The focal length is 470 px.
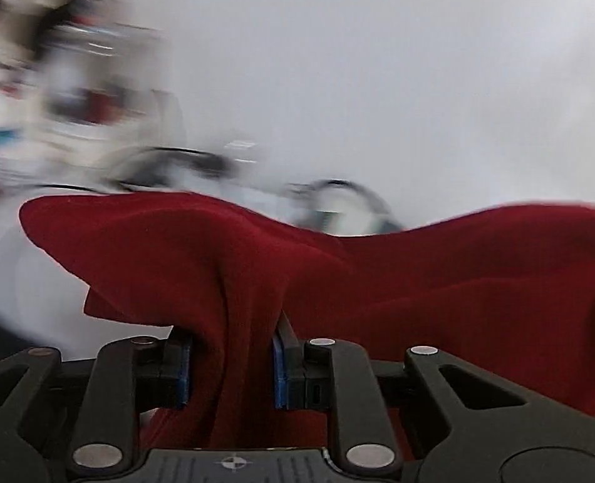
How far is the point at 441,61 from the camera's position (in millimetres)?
635

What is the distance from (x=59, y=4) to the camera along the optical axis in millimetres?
659

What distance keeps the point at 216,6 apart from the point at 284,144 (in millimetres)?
257

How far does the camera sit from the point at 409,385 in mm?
95

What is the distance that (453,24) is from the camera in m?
0.605

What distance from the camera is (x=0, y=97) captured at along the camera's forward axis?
2.048 ft

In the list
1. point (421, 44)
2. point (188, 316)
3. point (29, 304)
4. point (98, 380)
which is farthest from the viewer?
point (421, 44)

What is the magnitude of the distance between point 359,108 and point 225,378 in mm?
639

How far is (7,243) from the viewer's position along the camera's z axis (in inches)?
18.66

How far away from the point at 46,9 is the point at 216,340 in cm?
79.2

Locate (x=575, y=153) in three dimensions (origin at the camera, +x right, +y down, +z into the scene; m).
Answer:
(0.434, -0.126, 0.623)

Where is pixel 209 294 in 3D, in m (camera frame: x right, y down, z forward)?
(-0.024, 0.015, 0.130)

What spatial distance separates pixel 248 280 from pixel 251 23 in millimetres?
663

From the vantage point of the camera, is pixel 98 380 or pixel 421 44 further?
pixel 421 44

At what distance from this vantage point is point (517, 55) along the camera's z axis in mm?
596

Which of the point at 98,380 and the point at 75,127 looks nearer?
the point at 98,380

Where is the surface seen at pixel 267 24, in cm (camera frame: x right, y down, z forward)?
(-4.0, -34.0, 68.4)

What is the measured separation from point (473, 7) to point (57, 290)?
651 mm

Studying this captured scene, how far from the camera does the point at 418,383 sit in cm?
9.1

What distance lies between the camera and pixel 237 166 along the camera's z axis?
2.603ft

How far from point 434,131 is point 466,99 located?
7.1 centimetres

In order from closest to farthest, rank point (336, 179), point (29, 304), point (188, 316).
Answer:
point (188, 316) < point (29, 304) < point (336, 179)

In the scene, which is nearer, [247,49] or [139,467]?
[139,467]
